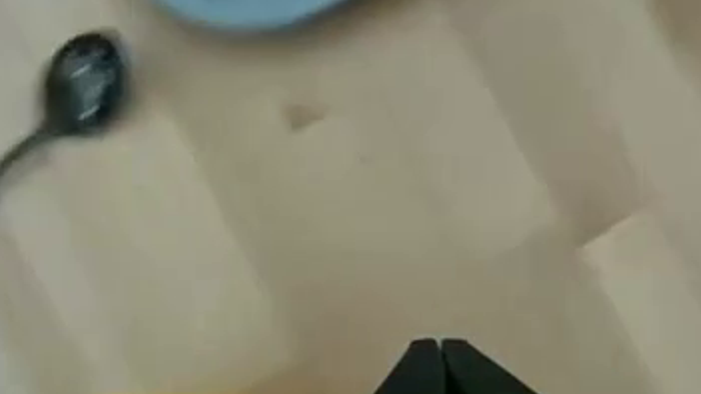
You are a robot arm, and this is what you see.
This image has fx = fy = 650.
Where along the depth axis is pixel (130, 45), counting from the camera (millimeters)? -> 328 mm
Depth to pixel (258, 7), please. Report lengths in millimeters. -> 305 mm
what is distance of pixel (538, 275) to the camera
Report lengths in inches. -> 12.0 in
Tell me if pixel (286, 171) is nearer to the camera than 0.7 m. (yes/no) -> Yes
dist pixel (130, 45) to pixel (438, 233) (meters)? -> 0.175 m
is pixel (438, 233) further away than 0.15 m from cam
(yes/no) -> Yes
